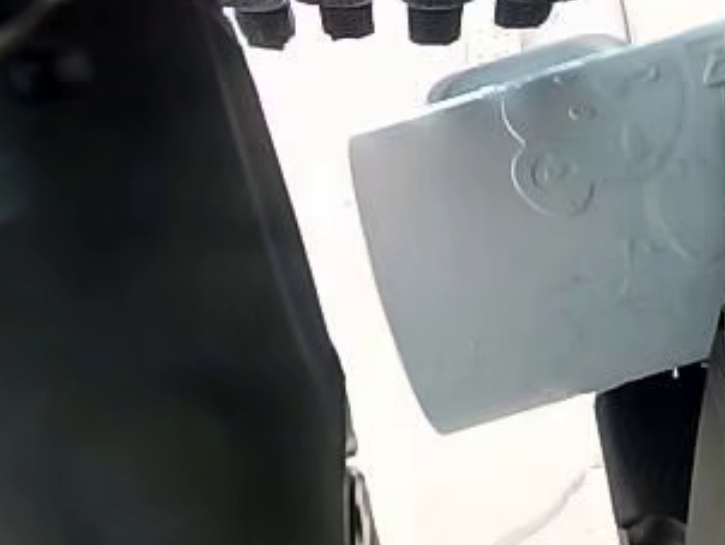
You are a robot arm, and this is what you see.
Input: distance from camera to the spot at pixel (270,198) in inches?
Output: 2.7 in
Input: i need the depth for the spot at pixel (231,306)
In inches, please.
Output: 2.5 in
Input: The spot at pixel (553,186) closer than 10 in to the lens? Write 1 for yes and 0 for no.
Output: 1
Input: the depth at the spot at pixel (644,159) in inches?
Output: 5.1 in
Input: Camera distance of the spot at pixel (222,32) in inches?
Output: 2.5 in
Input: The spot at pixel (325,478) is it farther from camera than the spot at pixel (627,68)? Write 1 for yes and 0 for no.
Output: 0
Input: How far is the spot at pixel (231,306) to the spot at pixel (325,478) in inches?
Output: 1.0 in
